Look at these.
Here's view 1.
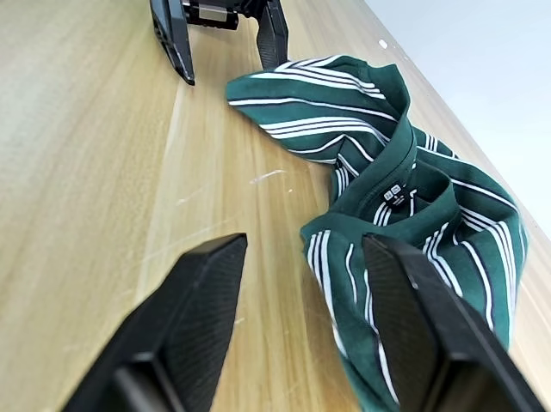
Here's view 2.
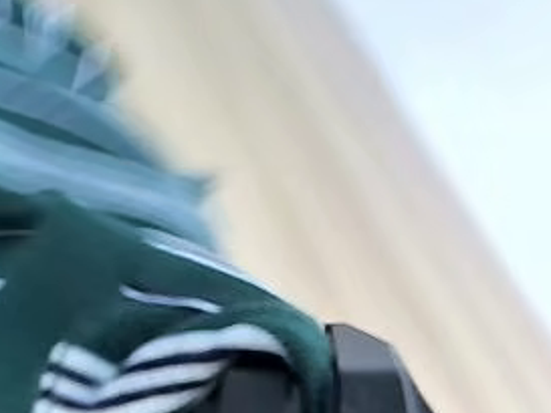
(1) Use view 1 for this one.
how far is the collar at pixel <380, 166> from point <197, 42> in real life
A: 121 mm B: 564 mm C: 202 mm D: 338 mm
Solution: C
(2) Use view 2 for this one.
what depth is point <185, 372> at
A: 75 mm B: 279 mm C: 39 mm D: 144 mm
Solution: A
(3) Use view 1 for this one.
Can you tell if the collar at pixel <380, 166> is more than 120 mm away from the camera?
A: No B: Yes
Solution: B
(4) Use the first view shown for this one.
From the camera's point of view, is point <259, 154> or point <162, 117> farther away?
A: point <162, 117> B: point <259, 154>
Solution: B
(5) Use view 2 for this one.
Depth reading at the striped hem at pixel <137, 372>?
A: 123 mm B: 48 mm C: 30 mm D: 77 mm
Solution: D
